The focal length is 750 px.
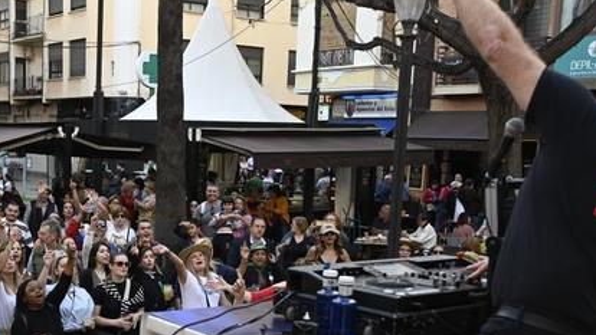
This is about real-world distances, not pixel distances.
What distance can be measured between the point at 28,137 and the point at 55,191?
3.07 m

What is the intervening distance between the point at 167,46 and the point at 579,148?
7412 millimetres

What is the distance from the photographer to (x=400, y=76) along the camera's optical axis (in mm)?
8122

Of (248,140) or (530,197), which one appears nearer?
(530,197)

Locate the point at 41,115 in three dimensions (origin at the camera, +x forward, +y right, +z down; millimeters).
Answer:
(37071, -13159, -2714)

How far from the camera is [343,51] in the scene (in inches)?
1036

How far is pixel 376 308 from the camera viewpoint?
8.92 feet

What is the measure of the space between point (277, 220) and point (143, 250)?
6.33 meters

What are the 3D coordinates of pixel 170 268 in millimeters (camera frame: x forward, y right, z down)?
(7435, -1287, 1020)

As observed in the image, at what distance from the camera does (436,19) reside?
10.3 meters

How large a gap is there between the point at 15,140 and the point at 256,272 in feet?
18.7

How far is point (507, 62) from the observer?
7.82 ft

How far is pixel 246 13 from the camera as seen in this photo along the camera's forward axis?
3330cm

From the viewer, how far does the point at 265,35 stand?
34.6m

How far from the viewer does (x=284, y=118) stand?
14903 millimetres

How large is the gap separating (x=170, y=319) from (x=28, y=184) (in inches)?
1165

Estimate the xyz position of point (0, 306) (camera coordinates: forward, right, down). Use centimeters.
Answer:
(597, -251, 118)

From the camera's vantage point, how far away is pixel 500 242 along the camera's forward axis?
3.03 metres

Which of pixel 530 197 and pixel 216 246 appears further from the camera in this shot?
pixel 216 246

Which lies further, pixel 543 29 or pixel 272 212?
pixel 543 29

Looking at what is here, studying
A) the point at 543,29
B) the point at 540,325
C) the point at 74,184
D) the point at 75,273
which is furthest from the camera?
the point at 543,29

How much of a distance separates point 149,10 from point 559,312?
104 ft

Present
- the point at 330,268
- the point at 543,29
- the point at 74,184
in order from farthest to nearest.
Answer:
the point at 543,29 → the point at 74,184 → the point at 330,268
